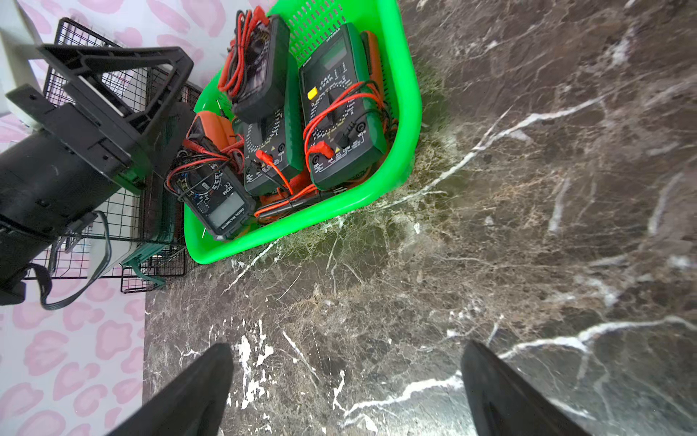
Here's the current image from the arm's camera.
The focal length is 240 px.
(1) The green basket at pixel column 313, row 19: offset from the fingertips, in the hand frame? A rough figure will do. Use a full sentence.
Solution: The arm brings its fingertips to the green basket by translating the gripper 43 mm left, 160 mm up and 315 mm forward.
(2) Along the gripper's axis, how far is the black multimeter at pixel column 209, row 186 ahead of the jaws? A rough figure will do. Use a full sentence.
Solution: Along the tool axis, the black multimeter at pixel column 209, row 186 sits beyond the tool tip by 210 mm.
(3) What's the horizontal offset of the black multimeter at pixel column 209, row 186 from the tool tip in this view? A rough figure will do. Use a full sentence.
Solution: The side-to-side move that centers the gripper on the black multimeter at pixel column 209, row 186 is 164 mm left.
